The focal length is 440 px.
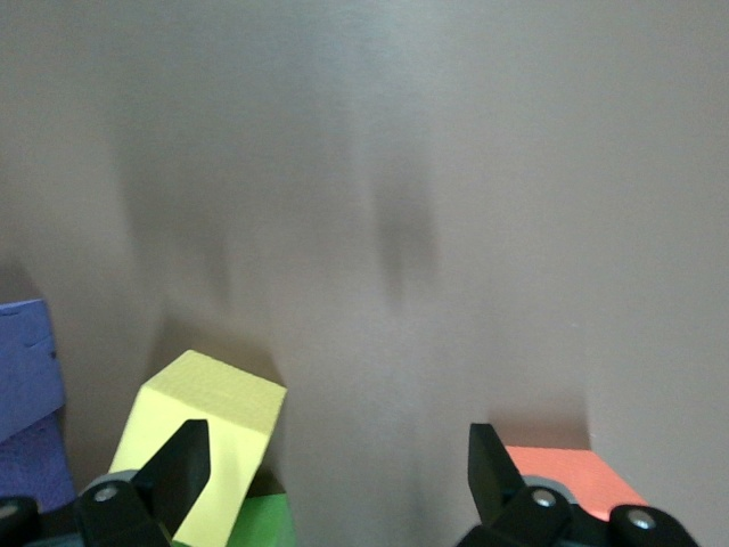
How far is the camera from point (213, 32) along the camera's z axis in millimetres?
228

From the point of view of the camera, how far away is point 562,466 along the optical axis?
250mm

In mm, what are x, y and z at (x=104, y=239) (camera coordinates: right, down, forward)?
(-143, -21, 238)

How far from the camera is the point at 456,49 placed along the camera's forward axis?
234 mm

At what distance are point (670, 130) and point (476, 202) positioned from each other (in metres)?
0.12

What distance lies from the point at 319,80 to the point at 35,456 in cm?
24.7

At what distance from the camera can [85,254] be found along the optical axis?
238 mm

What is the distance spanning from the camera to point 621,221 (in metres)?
0.25

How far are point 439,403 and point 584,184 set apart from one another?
0.493 ft

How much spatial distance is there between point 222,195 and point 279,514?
0.586 feet

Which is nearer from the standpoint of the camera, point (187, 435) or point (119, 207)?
point (187, 435)

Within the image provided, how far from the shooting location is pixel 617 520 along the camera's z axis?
97 millimetres

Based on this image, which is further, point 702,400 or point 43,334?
point 702,400

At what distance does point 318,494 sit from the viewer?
0.855ft

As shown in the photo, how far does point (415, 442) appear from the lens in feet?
0.85

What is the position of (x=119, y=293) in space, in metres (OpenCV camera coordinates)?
(-0.137, 0.008, 0.241)

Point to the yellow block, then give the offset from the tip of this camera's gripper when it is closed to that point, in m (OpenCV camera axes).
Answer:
[218,421], offset (-0.053, -0.001, 0.023)

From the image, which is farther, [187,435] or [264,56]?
[264,56]
